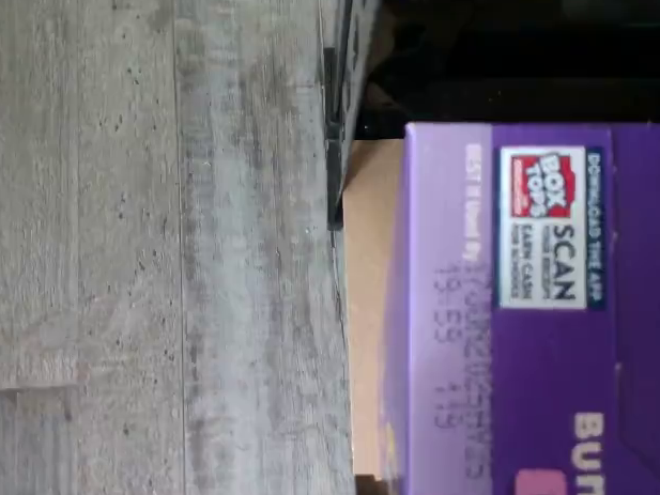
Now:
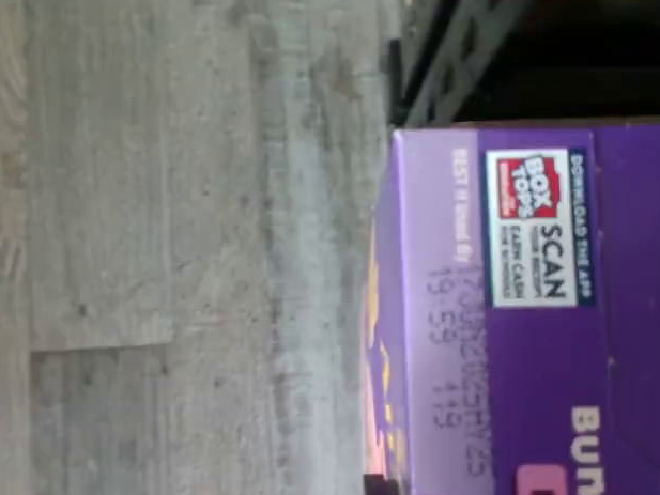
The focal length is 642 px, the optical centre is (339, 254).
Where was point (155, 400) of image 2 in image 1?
[56, 449]
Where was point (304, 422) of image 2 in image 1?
[224, 475]
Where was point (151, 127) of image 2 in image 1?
[61, 143]
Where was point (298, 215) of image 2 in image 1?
[224, 240]
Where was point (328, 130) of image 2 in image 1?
[260, 147]
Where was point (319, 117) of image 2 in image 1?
[249, 131]
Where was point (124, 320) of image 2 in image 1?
[24, 358]
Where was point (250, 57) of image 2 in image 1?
[174, 66]
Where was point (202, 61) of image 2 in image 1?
[120, 70]
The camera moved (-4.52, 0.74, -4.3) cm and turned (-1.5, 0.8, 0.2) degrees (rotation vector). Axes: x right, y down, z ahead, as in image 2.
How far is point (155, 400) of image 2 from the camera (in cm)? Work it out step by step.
Same point in image 1: (56, 449)
Lens distortion: small
Corrected for the turn = (56, 449) rotated by (1.5, -0.8, -0.2) degrees = (48, 433)
Parallax in x = 48 - 155 = -107 px
Pixels from centre = 48 - 339 = -291 px
Depth = (focal length * move right - pixels from centre * move ahead) / parallax = (642 * (-4.52) - (-291) * (-4.3)) / (-107) = (-2901.84 - 1251.3) / (-107) = -4153.14 / (-107) = 38.8 cm
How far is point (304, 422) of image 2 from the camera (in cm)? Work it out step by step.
Same point in image 1: (224, 475)
Lens distortion: small
Corrected for the turn = (224, 475) rotated by (1.5, -0.8, -0.2) degrees = (216, 457)
Parallax in x = 216 - 304 = -88 px
Pixels from centre = 216 - 339 = -123 px
Depth = (focal length * move right - pixels from centre * move ahead) / parallax = (642 * (-4.52) - (-123) * (-4.3)) / (-88) = (-2901.84 - 528.9) / (-88) = -3430.74 / (-88) = 39.0 cm
